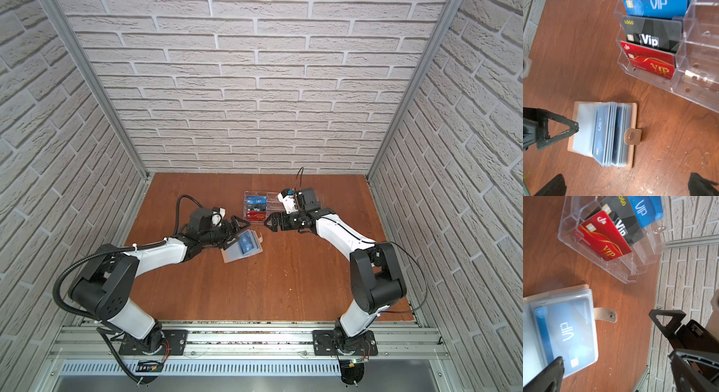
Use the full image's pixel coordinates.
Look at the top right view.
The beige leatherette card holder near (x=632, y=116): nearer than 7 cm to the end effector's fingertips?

no

